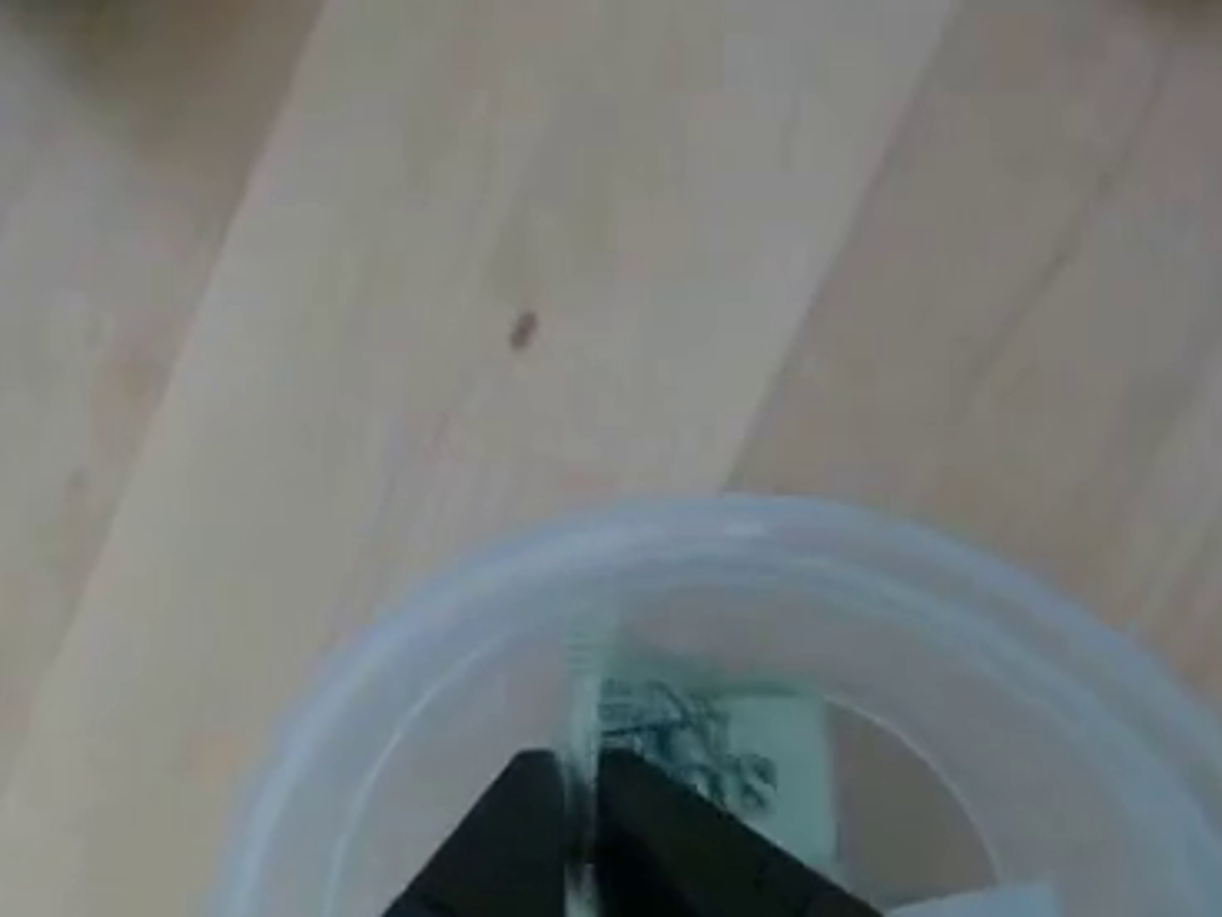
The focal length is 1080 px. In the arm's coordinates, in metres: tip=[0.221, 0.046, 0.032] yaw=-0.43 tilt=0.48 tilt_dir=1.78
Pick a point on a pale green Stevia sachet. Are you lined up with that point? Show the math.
Pale green Stevia sachet: at (722, 759)
Going straight down, the gripper lands at: (636, 741)
Error right in the picture ≈ 0.012 m
Error up in the picture ≈ -0.002 m
Picture right, in the arm's axes = (cos(yaw), sin(yaw)) = (cos(-0.43), sin(-0.43)) = (0.909, -0.417)
Picture up, in the arm's axes = (-sin(yaw), cos(yaw)) = (0.417, 0.909)
Move = error right × picture right + error up × picture up = 0.012 × (0.909, -0.417) + (-0.002) × (0.417, 0.909) = (0.010, -0.007) m
New position = tip + move = (0.221, 0.046) + (0.010, -0.007) = (0.231, 0.039) m
Length of the move = √(0.010² + (-0.007)²) = 0.012 m
Lined up (within 0.02 m)? 0.012 < 0.02, so yes
